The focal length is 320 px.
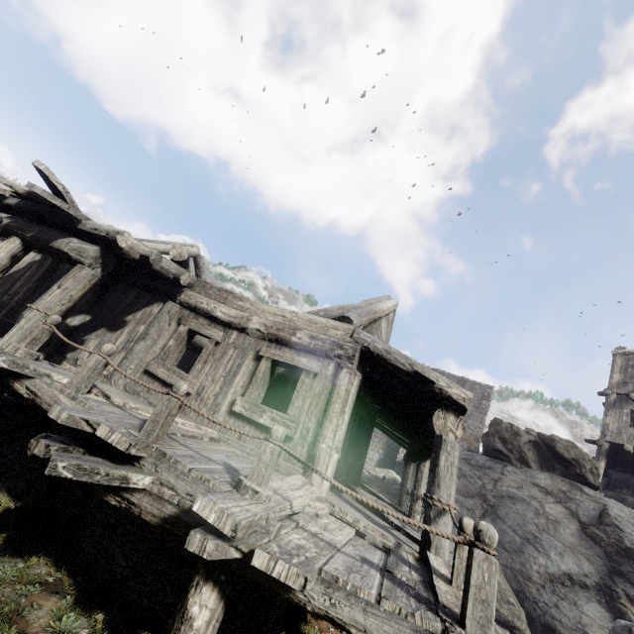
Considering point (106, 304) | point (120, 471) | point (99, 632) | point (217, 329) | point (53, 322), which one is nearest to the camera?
point (120, 471)

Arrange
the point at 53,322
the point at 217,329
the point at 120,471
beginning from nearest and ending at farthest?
the point at 120,471 → the point at 53,322 → the point at 217,329

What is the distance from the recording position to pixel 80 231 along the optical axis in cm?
612

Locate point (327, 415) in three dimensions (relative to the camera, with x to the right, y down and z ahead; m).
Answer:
(0.19, 1.77, 5.68)

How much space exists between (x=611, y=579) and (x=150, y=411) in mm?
14248

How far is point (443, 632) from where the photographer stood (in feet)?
8.05

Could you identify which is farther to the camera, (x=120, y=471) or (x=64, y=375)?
(x=64, y=375)

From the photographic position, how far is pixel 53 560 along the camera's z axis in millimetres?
5078

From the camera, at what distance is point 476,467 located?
15.3 meters

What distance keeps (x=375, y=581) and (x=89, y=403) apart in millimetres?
3991

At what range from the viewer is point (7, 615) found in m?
4.01

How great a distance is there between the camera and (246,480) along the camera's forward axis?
11.3 ft

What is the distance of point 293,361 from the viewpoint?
6305mm

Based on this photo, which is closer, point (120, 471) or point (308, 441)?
point (120, 471)

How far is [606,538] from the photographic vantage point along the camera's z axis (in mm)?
10414

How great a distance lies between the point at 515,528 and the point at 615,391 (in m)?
10.9

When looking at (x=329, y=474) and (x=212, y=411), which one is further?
(x=212, y=411)

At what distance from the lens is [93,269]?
6000 millimetres

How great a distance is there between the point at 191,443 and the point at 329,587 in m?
2.83

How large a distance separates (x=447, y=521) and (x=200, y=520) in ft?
11.9

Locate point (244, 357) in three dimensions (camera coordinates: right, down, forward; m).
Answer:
(-1.55, 0.85, 6.74)

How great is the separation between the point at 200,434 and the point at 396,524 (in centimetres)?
417

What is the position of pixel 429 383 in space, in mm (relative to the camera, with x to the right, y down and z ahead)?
(2033, 1209, 5730)
